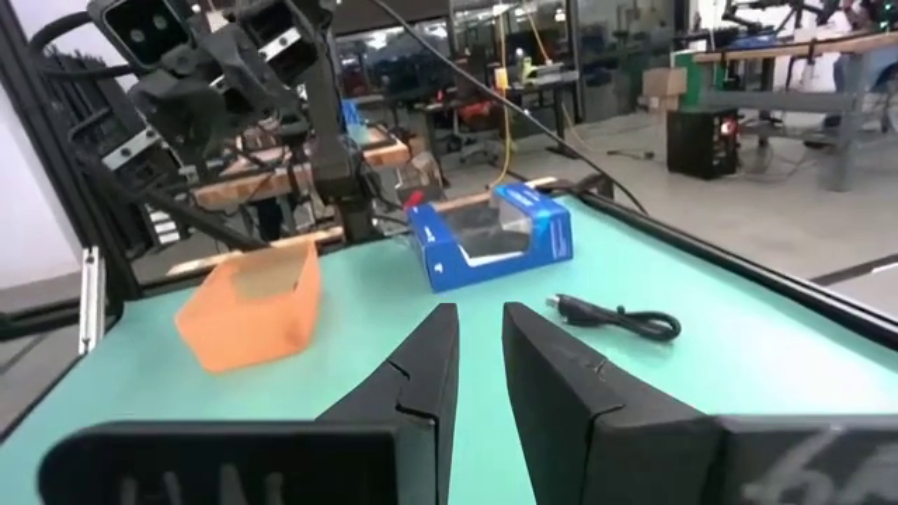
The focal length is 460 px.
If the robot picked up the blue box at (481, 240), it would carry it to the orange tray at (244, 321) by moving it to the left in the frame.
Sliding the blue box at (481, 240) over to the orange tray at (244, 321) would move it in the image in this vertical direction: down.
